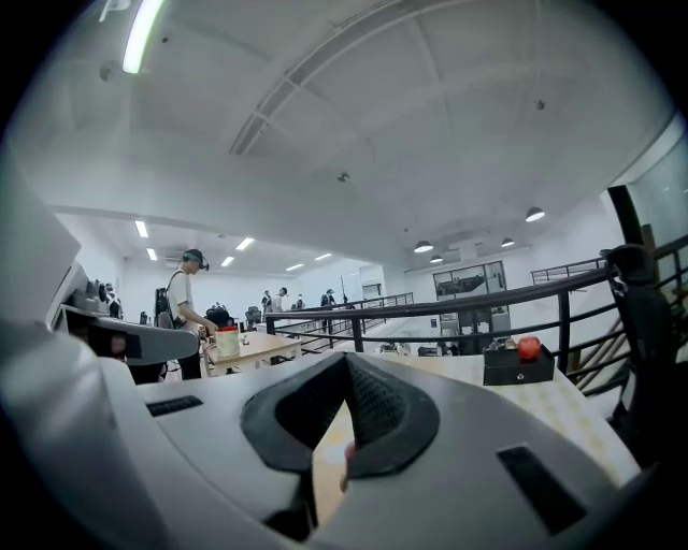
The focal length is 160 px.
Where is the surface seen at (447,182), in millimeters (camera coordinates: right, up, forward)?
(2625, 2318, 3444)

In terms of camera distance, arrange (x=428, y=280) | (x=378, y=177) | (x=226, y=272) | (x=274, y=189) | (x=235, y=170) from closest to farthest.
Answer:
(x=235, y=170) < (x=274, y=189) < (x=378, y=177) < (x=226, y=272) < (x=428, y=280)

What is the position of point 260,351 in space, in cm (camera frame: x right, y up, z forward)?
(-67.3, -63.4, 115.0)

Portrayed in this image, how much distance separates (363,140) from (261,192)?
2.104 metres

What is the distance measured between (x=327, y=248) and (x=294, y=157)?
2023mm

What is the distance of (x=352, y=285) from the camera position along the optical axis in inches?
251.36

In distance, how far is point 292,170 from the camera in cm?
304.3

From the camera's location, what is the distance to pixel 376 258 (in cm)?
514.8

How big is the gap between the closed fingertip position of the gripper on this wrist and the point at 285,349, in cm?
147.4

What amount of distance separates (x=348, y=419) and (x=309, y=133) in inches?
138.22

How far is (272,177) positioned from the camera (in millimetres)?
2681

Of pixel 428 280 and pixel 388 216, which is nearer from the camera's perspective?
pixel 388 216

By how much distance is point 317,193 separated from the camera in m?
3.491

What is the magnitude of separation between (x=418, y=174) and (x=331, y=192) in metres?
2.152

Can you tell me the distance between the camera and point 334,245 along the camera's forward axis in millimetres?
3771

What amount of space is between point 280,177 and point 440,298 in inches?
278.16

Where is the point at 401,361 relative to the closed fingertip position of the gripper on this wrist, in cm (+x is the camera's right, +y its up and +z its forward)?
(29.4, -39.6, 63.6)

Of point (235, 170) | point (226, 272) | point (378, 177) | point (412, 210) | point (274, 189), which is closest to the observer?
point (235, 170)

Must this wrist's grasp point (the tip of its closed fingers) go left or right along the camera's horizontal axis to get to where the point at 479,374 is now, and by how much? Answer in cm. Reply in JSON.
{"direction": "right", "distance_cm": 52.4}

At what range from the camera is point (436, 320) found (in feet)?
25.616

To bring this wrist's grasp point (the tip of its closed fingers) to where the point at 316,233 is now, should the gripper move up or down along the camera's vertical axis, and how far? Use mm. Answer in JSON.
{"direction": "up", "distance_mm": 886}

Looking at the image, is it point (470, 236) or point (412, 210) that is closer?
point (412, 210)

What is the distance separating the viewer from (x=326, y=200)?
366.3 centimetres

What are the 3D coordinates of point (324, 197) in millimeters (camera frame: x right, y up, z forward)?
(-485, 1786, 3627)

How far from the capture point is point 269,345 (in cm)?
134.0

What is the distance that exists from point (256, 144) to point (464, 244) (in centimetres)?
759.9

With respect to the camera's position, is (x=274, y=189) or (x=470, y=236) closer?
(x=274, y=189)
